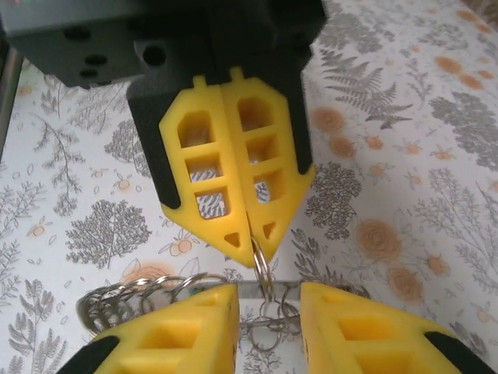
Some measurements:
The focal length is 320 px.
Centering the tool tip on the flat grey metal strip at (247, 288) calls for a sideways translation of 0.014 metres to the left.
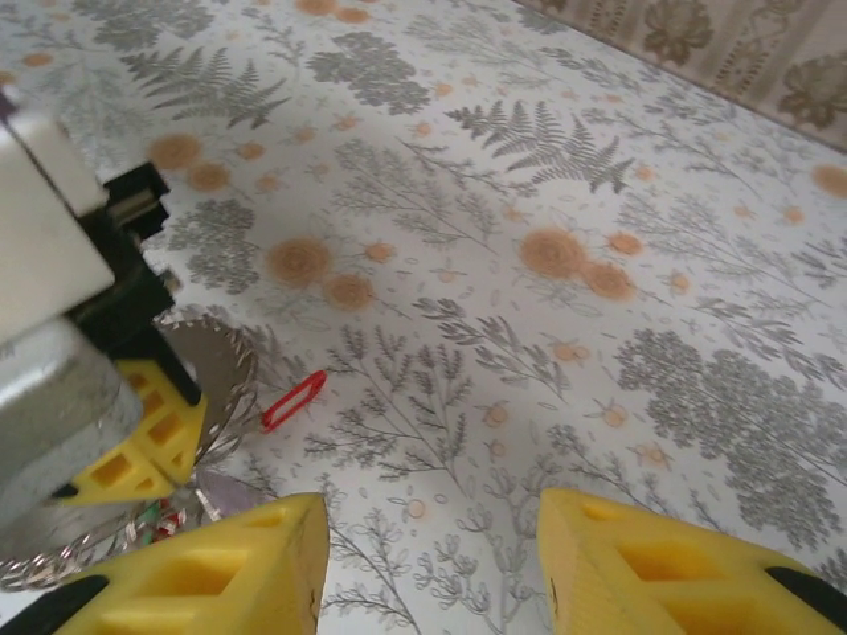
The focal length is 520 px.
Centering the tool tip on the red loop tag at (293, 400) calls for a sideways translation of 0.075 metres to the left.
